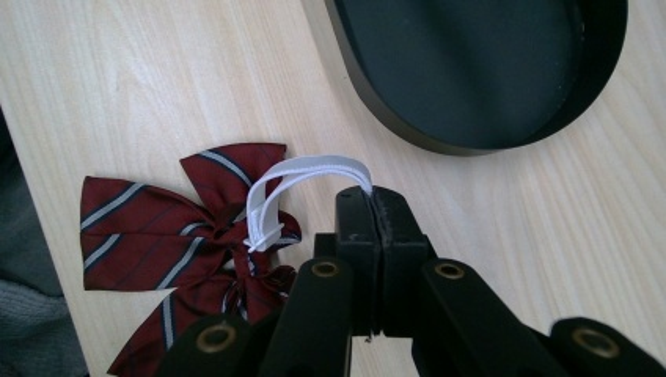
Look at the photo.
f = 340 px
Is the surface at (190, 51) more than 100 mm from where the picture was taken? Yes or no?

yes

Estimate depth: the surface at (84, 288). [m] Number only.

0.189

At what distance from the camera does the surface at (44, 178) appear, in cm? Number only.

19.3

